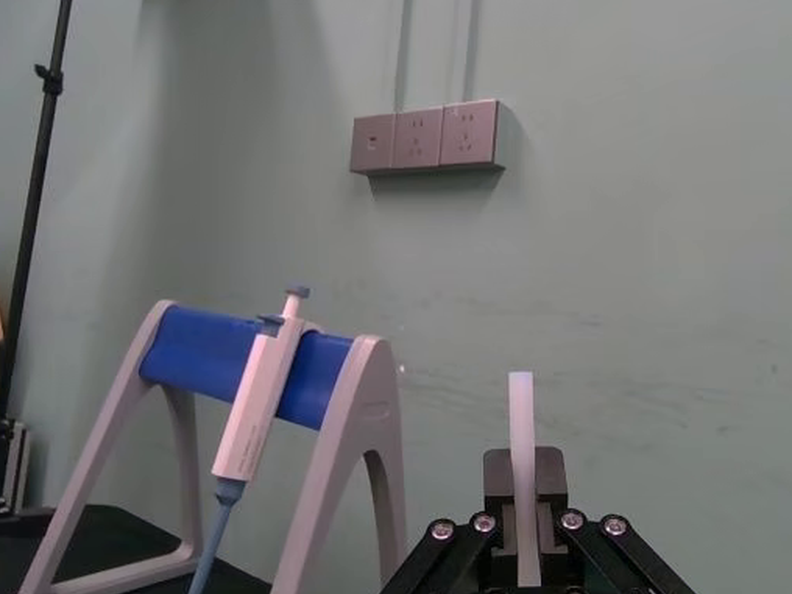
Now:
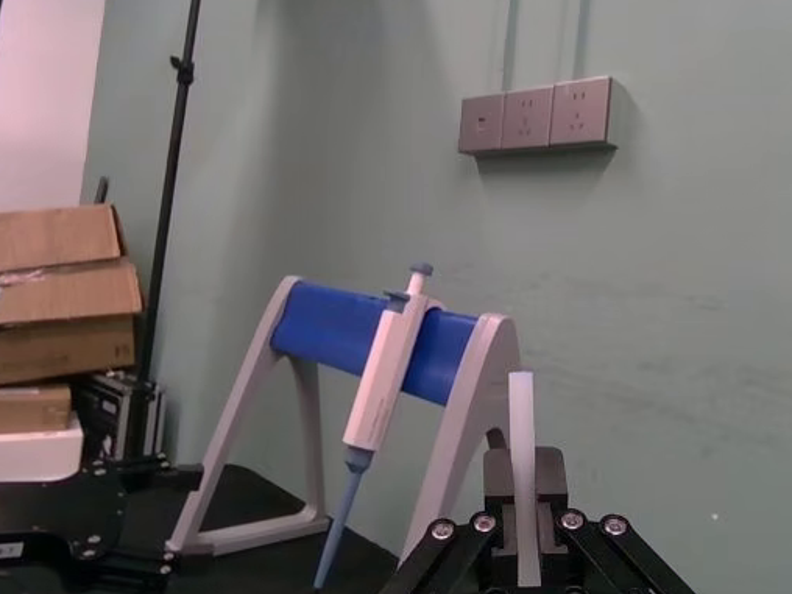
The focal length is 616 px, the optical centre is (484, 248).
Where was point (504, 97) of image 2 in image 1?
[395, 117]
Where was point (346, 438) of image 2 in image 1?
[215, 469]
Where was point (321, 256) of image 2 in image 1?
[208, 277]
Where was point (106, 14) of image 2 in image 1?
out of view
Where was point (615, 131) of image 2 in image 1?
[502, 153]
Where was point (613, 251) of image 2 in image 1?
[501, 270]
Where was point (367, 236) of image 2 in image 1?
[256, 256]
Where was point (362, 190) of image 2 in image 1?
[251, 209]
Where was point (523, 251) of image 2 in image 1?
[414, 270]
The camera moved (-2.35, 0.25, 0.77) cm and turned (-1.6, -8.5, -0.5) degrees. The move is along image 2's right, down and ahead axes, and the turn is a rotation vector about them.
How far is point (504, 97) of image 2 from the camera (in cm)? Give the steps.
In image 1: (395, 117)
Lens distortion: small
Corrected for the turn = (395, 117) rotated by (1.6, 8.5, 0.5) degrees = (488, 100)
Disparity in x = 488 - 504 = -16 px
Pixels from centre = 488 - 484 = 4 px
Depth = (focal length * move right - pixels from centre * move ahead) / disparity = (616 * (-2.35) - 4 * 0.77) / (-16) = (-1447.6 - 3.08) / (-16) = -1450.68 / (-16) = 90.7 cm
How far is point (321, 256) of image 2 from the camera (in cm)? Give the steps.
In image 1: (208, 277)
Lens distortion: small
Corrected for the turn = (208, 277) rotated by (1.6, 8.5, 0.5) degrees = (312, 257)
Disparity in x = 312 - 321 = -9 px, too small to triangulate
Depth by eye ≈ 122.2 cm
